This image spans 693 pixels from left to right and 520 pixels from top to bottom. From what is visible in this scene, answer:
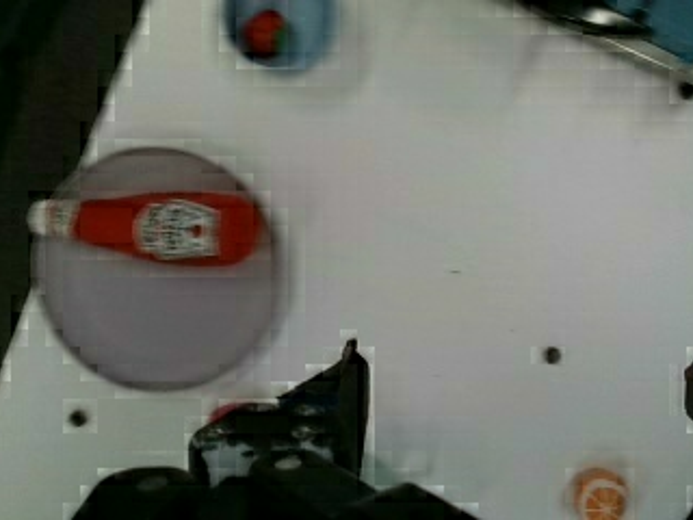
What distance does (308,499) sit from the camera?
9.2cm

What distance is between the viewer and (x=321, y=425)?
118 millimetres

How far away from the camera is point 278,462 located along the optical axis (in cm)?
10.3

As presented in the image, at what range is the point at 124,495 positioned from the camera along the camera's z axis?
9.5 centimetres
